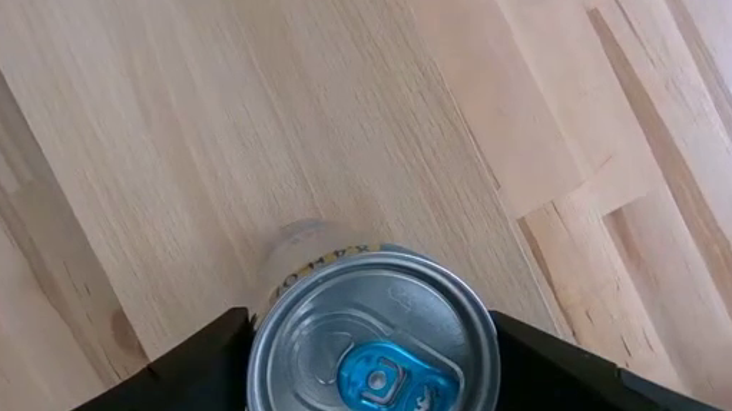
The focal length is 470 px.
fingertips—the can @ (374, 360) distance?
0.018 metres
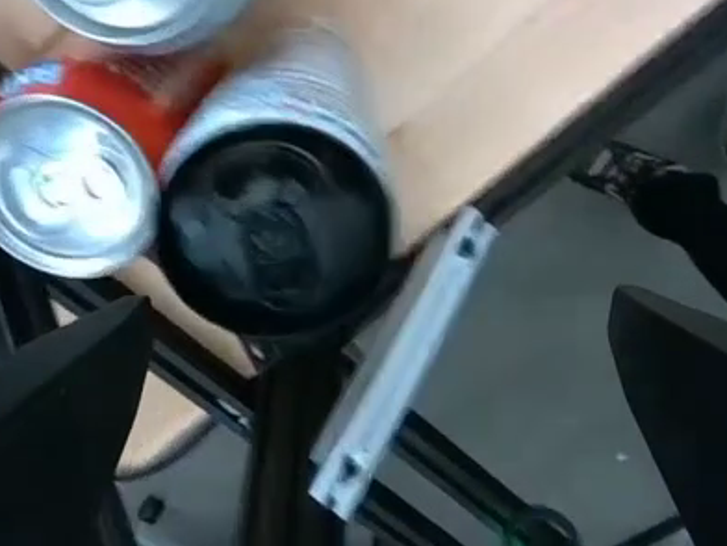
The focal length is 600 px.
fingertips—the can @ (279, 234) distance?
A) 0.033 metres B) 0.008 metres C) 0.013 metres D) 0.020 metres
A
